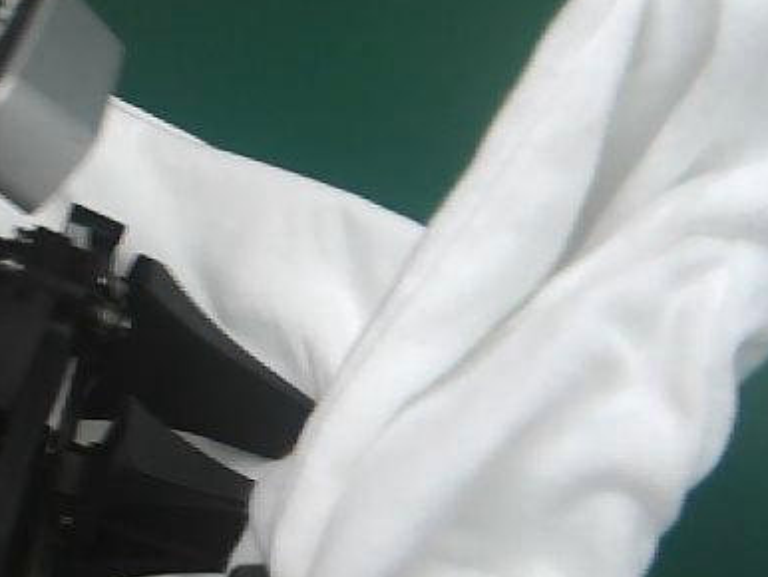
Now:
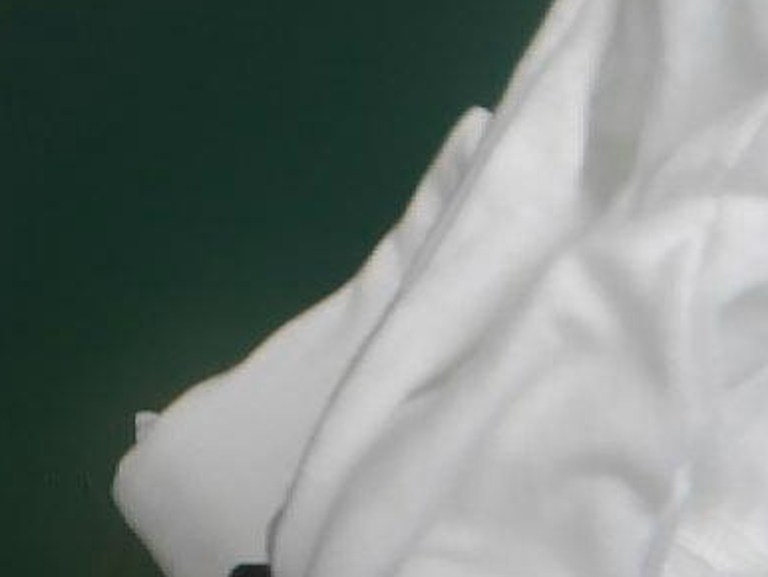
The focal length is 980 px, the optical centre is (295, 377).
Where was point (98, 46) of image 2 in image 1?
out of view
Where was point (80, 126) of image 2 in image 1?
out of view
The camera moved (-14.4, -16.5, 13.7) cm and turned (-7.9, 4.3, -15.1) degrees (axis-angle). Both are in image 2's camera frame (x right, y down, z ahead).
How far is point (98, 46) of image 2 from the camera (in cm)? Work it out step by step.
In image 1: out of view, so can't triangulate
Depth by eye ≈ 34.0 cm
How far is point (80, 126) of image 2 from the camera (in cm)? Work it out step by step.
In image 1: out of view, so can't triangulate
Depth by eye ≈ 33.2 cm
